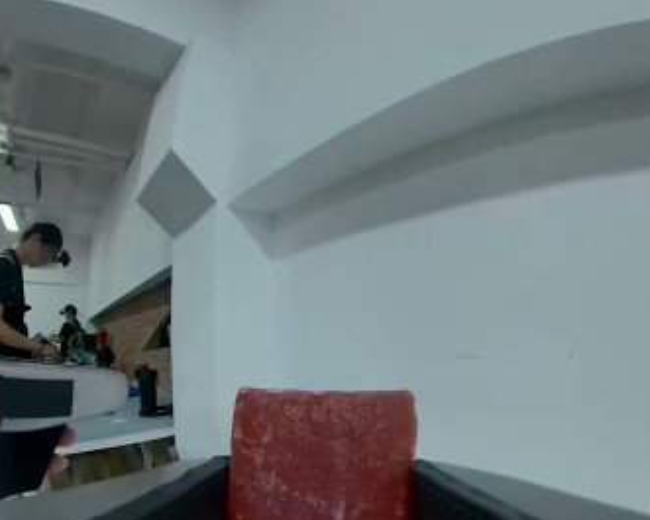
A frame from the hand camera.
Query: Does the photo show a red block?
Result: yes
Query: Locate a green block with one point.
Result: not visible
